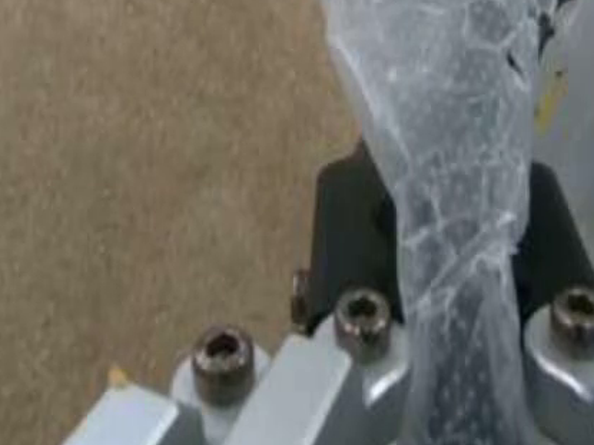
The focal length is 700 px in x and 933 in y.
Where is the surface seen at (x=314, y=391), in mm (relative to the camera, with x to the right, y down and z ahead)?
(3, 15, 85)

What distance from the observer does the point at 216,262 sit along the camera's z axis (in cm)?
43.1

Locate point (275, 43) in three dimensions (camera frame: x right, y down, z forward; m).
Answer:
(-0.013, -0.098, 0.507)

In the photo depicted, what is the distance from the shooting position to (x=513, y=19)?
102 millimetres

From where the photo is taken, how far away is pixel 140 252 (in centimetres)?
42.4

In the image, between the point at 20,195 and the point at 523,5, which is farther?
the point at 20,195

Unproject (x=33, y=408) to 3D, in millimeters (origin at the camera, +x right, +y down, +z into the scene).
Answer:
(-134, 71, 381)

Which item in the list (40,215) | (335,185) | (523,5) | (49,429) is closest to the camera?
(523,5)

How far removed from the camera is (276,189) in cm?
45.9

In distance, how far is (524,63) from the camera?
0.340 feet

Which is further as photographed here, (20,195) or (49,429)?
(20,195)

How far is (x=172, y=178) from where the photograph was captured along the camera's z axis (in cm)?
44.8

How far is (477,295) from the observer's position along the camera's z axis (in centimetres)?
9.7

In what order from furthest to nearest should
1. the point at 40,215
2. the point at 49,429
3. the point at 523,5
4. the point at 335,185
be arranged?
1. the point at 40,215
2. the point at 49,429
3. the point at 335,185
4. the point at 523,5

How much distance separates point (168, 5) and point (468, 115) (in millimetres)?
426

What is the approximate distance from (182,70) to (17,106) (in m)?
0.10

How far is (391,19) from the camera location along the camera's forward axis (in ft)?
0.35

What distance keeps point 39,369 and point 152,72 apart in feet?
0.54

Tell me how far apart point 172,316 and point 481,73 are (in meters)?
0.33

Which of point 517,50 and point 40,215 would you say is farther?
point 40,215

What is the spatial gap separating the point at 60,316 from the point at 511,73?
13.52 inches

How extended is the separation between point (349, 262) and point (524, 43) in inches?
1.48

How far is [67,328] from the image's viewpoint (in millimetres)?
399
